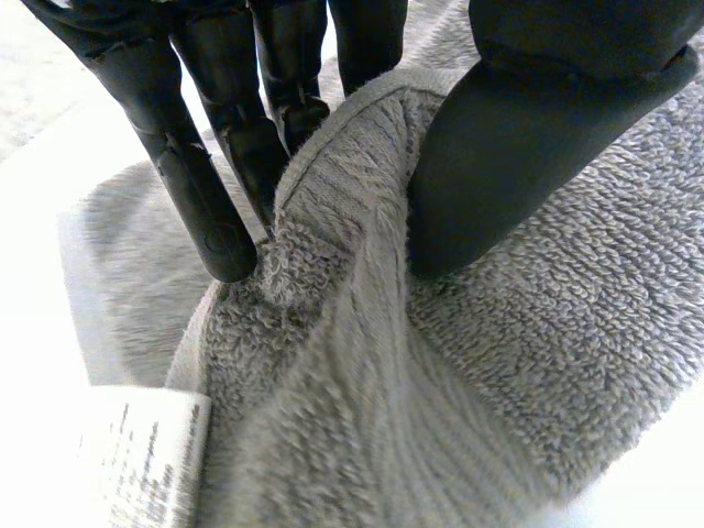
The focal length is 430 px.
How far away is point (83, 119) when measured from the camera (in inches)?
18.52

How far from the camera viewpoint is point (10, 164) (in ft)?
1.561

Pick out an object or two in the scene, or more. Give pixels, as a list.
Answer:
- white label [132, 463]

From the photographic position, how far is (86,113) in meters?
0.480

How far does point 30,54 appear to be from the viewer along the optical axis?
0.472m
